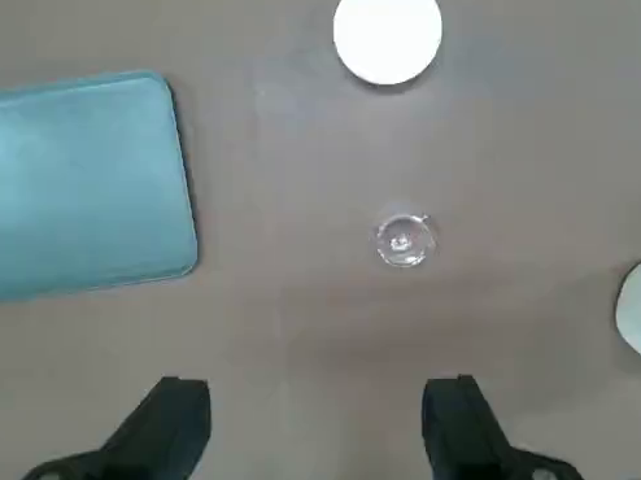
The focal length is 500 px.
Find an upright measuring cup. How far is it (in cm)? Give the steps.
Location: (405, 239)
Opposite edges: (376, 240), (435, 240)
Size in pixels = 435 - 376 = 59 px
Real size ≈ 7.2 cm
Distance from the camera = focal length × real size / size in pixels = 500 × 7.2 / 59 = 61.0 cm
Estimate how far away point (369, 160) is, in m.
0.612
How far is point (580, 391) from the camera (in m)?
0.647
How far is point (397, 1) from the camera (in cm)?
55.8
